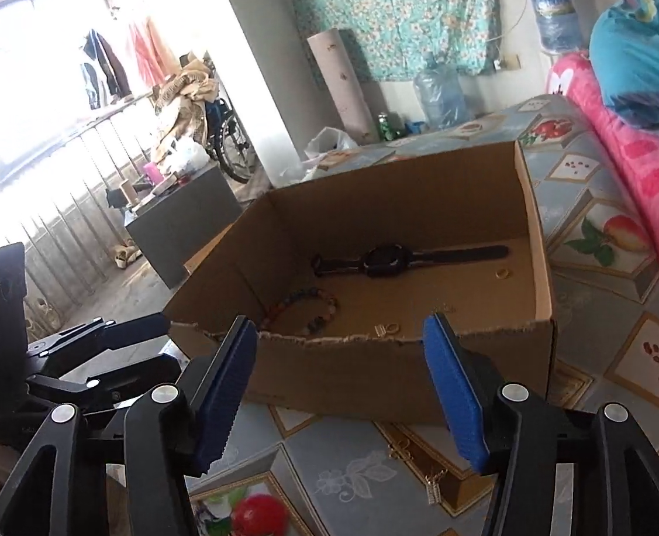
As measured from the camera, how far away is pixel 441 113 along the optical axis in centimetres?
187.7

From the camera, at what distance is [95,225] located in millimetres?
2244

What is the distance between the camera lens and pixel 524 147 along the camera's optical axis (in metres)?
0.48

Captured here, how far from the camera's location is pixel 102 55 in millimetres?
1733

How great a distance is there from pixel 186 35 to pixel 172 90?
0.55 metres

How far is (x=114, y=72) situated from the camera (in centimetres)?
180.3

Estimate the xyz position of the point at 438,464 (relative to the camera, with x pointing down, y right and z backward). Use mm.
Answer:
(138, 74, -216)

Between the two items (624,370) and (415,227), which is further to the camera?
(415,227)

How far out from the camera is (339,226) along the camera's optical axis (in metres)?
0.42

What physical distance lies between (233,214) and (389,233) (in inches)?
57.36

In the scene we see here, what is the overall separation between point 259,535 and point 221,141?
7.481 ft

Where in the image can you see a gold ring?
(503, 272)

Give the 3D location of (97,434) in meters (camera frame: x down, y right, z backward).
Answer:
(0.040, -0.054, -0.065)

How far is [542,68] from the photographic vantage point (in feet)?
5.13

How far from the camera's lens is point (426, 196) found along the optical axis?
0.36 m

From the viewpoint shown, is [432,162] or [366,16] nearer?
[432,162]

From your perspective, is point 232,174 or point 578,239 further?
point 232,174

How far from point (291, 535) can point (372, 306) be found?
0.23 m
